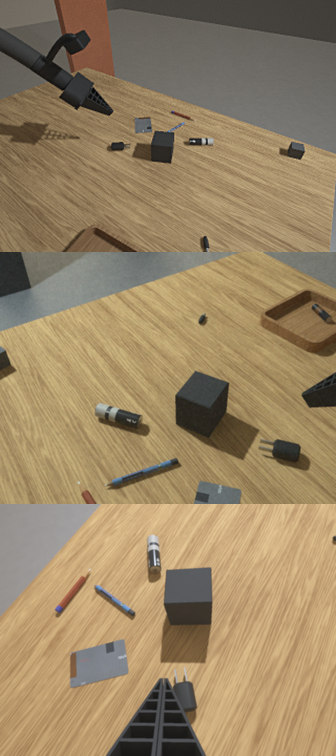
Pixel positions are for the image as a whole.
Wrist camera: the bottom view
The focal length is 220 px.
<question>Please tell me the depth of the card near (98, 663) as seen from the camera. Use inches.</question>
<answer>12.5 in</answer>
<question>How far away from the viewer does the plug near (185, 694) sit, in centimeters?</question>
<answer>26.1 cm</answer>
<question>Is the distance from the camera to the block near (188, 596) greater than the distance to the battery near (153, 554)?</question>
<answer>no</answer>
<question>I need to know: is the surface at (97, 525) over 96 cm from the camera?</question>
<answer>no</answer>
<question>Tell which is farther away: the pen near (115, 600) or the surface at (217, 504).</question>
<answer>the surface at (217, 504)</answer>
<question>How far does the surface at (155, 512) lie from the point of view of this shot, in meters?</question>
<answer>0.436 m</answer>
